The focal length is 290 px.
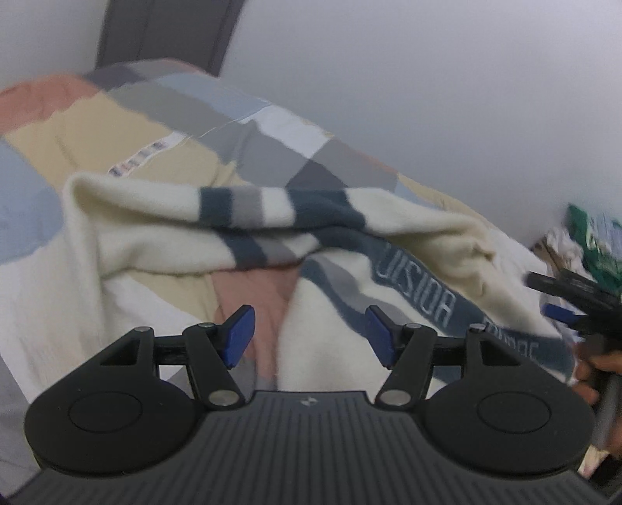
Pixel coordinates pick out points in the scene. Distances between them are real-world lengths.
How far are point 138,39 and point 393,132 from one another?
4.379 ft

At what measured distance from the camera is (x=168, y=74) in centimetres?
60.1

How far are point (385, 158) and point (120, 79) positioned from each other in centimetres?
97.0

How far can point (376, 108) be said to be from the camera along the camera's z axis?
3.311 feet

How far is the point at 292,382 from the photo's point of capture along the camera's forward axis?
0.735 feet

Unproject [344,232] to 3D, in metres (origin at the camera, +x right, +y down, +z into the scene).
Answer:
(0.042, -0.013, 0.358)

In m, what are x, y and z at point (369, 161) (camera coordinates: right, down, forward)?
(0.140, -0.194, 0.667)

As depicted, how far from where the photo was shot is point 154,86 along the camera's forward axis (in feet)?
1.737

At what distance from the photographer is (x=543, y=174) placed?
0.907m

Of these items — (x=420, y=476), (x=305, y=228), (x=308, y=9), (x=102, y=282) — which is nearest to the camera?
(x=420, y=476)

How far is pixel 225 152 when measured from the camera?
17.99 inches

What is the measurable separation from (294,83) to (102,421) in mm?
1198

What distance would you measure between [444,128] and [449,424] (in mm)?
1144

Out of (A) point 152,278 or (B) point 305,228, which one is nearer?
(A) point 152,278

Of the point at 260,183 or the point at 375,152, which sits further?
the point at 375,152

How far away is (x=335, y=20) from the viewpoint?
837 millimetres

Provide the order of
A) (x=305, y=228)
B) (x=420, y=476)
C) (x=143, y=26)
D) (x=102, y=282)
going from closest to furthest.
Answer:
1. (x=420, y=476)
2. (x=102, y=282)
3. (x=305, y=228)
4. (x=143, y=26)

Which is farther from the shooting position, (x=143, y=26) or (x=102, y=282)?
(x=143, y=26)

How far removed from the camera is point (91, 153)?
0.328m

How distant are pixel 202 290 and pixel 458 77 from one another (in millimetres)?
1075

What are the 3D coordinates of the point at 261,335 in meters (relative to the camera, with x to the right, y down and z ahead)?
(-0.044, 0.083, 0.253)

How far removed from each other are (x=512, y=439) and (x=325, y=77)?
116.6 cm

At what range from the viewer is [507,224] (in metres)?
1.093
